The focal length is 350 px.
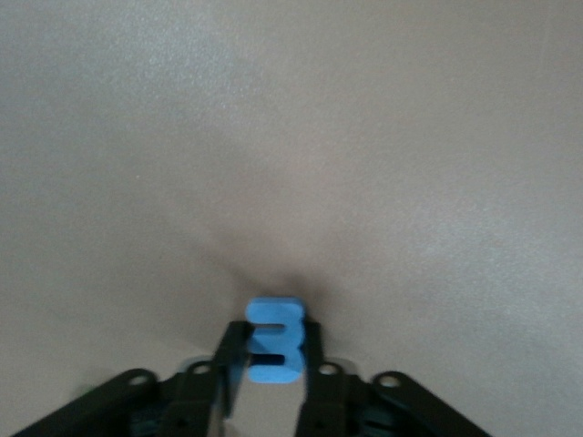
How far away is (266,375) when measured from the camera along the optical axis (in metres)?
0.148

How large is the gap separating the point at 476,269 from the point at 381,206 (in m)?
0.050

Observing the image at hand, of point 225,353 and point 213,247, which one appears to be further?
point 213,247

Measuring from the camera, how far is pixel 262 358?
5.93 inches

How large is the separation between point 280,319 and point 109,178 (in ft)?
0.307

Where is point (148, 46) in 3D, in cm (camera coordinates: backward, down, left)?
(-14.3, -7.2, 6.0)

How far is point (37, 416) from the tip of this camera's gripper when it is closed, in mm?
115

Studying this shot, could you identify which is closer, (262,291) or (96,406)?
(96,406)

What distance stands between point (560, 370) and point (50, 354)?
0.758 ft

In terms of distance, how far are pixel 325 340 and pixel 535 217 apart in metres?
0.103

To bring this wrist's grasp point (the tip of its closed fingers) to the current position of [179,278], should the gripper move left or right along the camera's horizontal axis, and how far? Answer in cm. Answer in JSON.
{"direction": "left", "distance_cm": 4.0}

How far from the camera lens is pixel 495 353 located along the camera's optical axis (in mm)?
155

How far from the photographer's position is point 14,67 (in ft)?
0.476

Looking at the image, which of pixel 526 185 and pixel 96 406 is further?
pixel 526 185

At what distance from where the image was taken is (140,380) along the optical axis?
0.358 ft

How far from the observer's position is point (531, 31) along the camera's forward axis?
5.42 inches

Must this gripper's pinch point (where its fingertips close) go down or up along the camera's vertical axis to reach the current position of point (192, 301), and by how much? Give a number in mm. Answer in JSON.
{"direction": "up", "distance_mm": 27}

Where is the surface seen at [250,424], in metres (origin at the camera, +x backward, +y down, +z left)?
(-0.163, 0.094, 0.021)

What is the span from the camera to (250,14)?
140mm

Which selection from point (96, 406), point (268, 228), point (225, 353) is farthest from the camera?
point (268, 228)

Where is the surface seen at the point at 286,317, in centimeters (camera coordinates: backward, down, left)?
(-14.4, 3.9, 0.3)

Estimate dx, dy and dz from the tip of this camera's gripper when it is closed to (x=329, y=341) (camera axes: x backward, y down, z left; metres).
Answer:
(0.007, -0.009, -0.026)

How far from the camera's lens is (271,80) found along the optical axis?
0.143 metres

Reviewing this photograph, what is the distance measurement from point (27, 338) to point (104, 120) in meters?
0.106

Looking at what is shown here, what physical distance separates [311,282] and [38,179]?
0.126 meters

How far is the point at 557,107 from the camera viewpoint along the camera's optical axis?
0.463ft

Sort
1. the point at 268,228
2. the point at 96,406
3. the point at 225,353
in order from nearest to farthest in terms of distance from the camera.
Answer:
the point at 96,406 < the point at 225,353 < the point at 268,228
